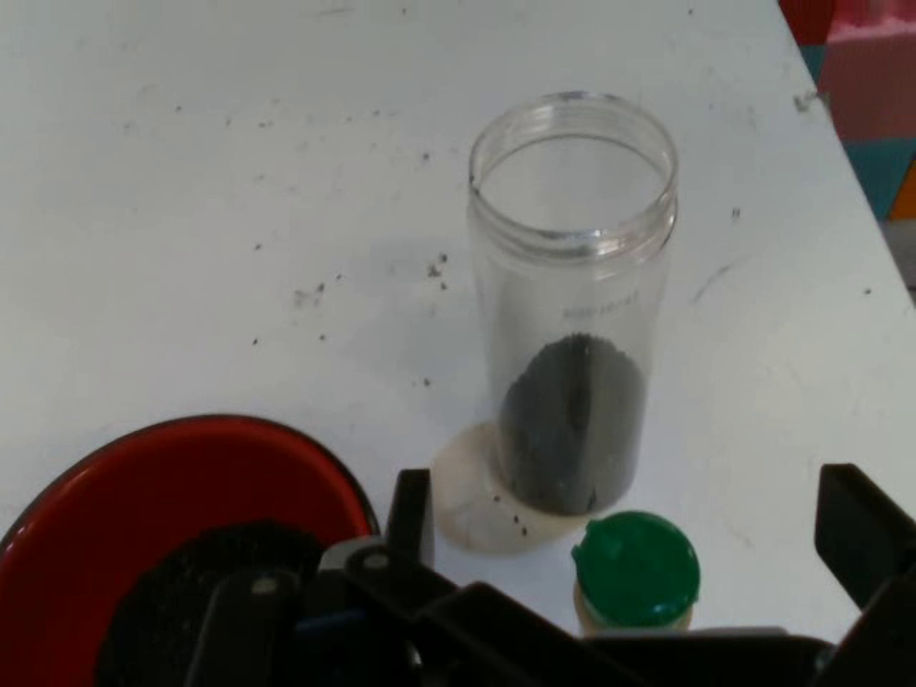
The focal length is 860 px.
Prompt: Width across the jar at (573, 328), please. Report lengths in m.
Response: approximately 0.060 m

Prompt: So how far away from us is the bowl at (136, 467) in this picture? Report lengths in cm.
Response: approximately 35.6 cm

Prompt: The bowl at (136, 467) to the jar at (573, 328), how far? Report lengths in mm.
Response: approximately 195 mm

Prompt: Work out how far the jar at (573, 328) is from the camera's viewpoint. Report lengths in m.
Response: approximately 0.271 m

